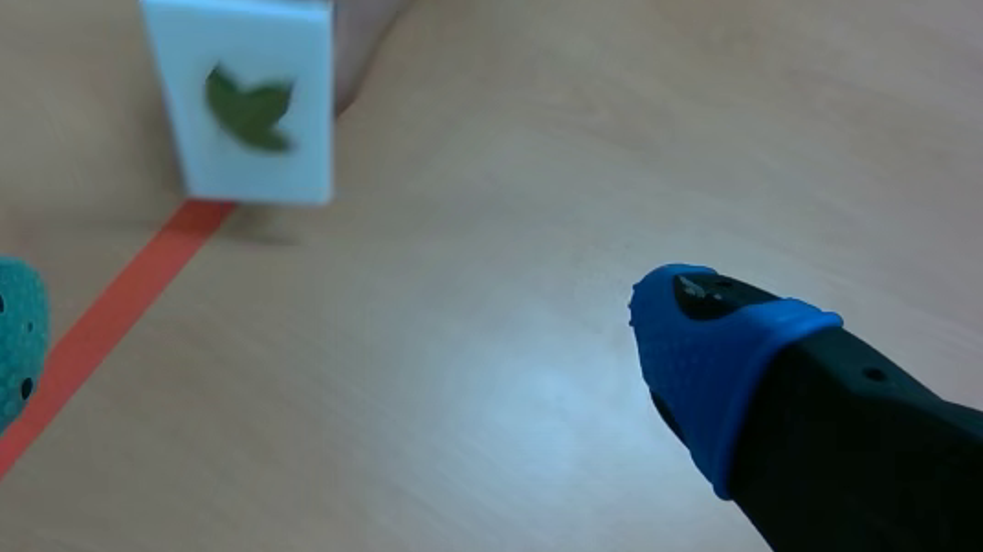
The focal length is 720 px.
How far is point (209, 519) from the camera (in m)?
0.279
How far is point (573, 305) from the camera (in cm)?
33.9
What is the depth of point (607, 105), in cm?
39.3
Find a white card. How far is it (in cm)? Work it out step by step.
Position in the image: (242, 59)
Edge pixels: (165, 95), (332, 95)
Size in pixels = 332 - 165 = 167 px
Real size ≈ 6.3 cm
Distance = focal length · real size / size in pixels = 720 · 6.3 / 167 = 27.2 cm
